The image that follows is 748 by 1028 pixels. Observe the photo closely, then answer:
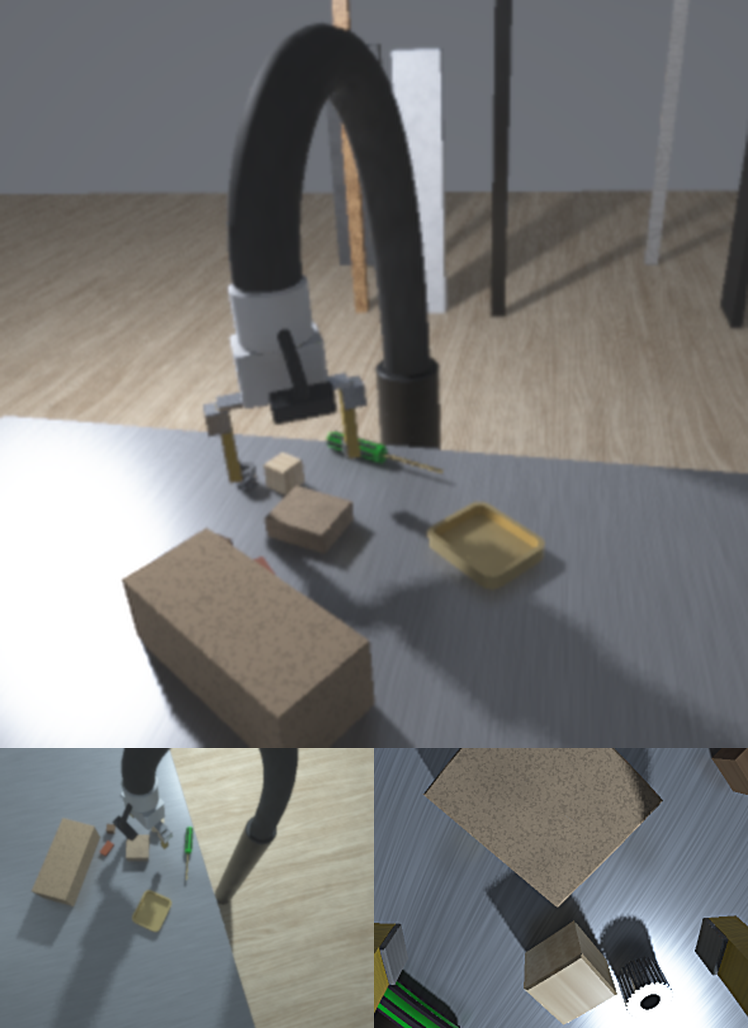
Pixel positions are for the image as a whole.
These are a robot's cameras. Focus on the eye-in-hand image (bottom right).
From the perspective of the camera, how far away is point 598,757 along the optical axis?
4.31 inches

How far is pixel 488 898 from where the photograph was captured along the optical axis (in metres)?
0.153

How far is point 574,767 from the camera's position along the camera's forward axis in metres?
0.110

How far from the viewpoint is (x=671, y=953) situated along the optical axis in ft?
0.573

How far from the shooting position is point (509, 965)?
16.8 centimetres

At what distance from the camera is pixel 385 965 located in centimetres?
9.0

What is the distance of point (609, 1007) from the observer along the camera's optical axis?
18.6 cm

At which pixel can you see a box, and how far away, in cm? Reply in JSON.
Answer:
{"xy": [543, 790], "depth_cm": 11.2}

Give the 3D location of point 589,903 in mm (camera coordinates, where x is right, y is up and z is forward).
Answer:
(14, -7, 158)

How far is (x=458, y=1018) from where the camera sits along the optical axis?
0.597 feet

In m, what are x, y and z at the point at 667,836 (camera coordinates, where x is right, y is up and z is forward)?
(0.051, 0.024, 0.148)

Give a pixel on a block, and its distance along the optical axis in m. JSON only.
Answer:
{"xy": [568, 974], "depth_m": 0.136}

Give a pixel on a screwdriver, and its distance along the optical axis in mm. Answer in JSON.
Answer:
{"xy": [395, 996], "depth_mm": 154}
